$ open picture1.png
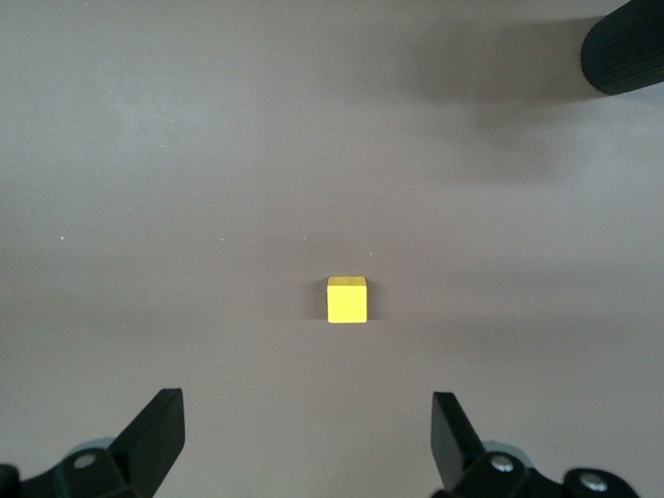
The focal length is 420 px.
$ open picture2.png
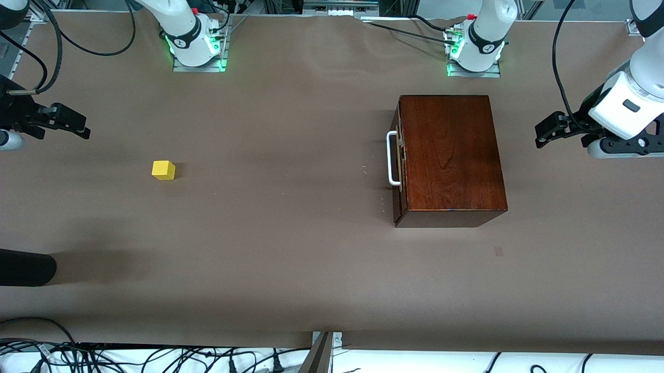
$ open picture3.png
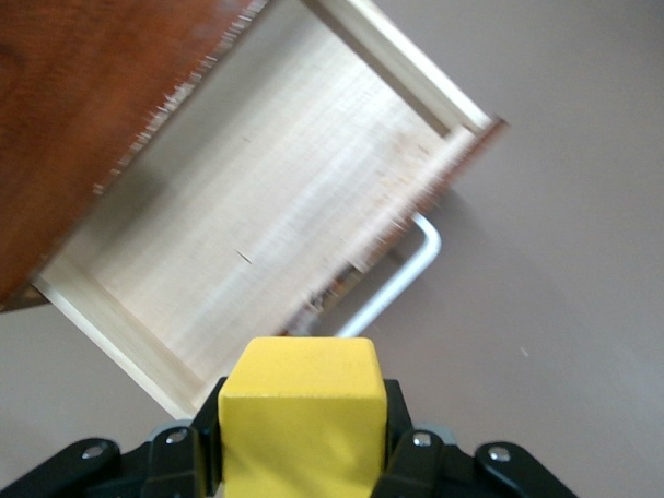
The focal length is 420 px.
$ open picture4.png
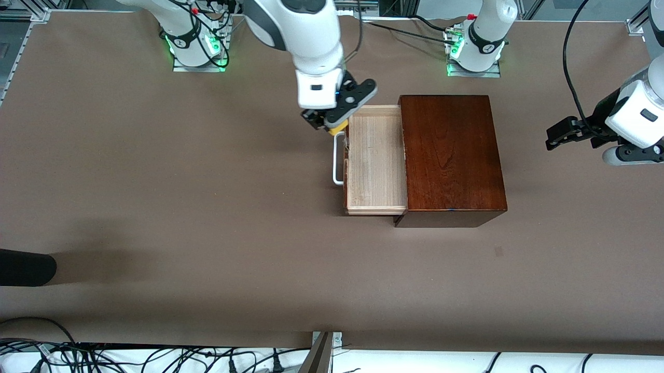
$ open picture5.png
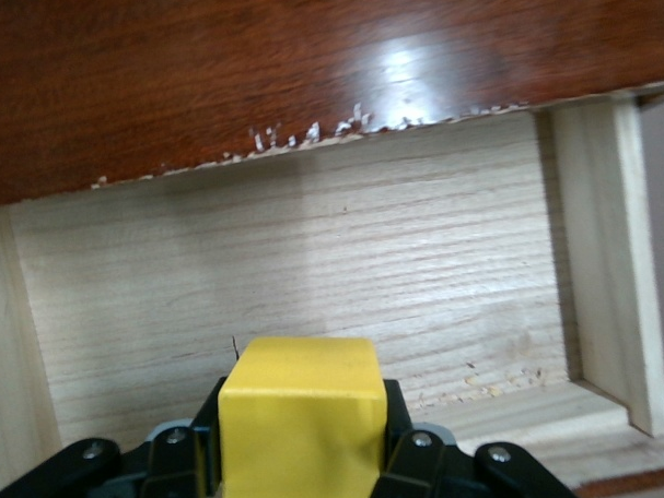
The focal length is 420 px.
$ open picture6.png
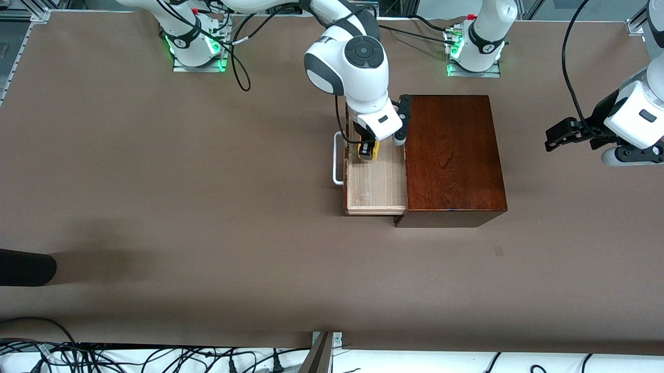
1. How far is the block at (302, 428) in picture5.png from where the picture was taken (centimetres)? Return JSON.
{"result_cm": 12.3}
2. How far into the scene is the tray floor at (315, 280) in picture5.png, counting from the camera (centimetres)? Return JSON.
{"result_cm": 23.7}
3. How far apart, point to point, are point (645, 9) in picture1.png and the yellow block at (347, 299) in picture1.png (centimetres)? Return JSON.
{"result_cm": 42.2}
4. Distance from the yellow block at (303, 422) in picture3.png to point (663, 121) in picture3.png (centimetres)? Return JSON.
{"result_cm": 51.2}
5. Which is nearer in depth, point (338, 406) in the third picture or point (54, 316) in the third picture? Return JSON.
{"result": "point (338, 406) in the third picture"}
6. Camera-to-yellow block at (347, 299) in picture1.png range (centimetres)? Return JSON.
{"result_cm": 52.8}
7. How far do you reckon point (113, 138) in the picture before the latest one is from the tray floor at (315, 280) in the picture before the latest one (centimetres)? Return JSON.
{"result_cm": 12.5}
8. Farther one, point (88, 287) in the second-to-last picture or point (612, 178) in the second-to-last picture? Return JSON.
{"result": "point (88, 287) in the second-to-last picture"}
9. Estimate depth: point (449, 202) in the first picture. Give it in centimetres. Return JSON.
{"result_cm": 55.3}
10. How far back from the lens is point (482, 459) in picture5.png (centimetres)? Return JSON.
{"result_cm": 10.5}
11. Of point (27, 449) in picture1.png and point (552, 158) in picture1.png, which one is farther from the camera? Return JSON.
{"result": "point (27, 449) in picture1.png"}
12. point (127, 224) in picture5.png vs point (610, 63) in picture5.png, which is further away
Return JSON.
{"result": "point (127, 224) in picture5.png"}
